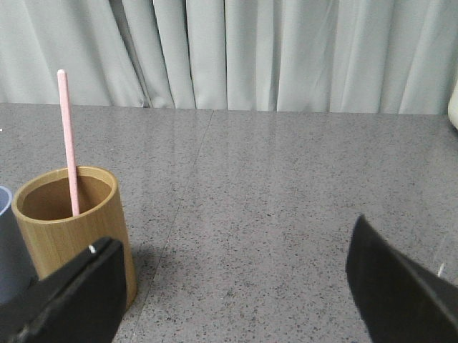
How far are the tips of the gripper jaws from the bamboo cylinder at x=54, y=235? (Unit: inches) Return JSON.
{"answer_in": 8.0}
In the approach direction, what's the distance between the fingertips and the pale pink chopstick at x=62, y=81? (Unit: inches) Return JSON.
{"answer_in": 8.9}
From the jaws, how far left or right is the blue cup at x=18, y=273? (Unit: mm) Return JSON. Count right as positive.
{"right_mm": -207}
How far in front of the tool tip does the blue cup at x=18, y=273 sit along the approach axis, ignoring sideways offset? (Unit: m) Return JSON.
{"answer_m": 0.186}
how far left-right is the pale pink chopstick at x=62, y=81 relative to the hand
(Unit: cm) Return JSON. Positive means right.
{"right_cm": -15.2}
